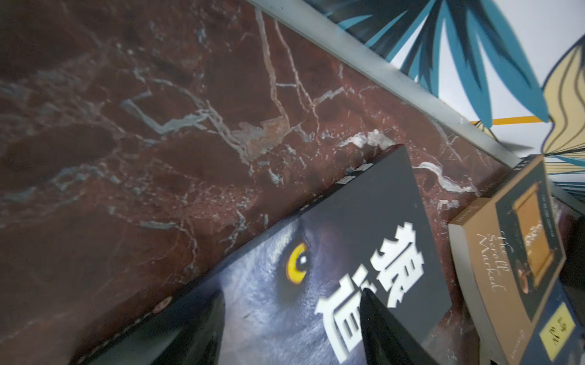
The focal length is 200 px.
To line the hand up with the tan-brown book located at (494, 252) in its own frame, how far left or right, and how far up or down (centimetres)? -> 21.0 cm to the right; 7.0 cm down
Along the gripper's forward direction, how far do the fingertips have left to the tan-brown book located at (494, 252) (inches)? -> 3.8 in
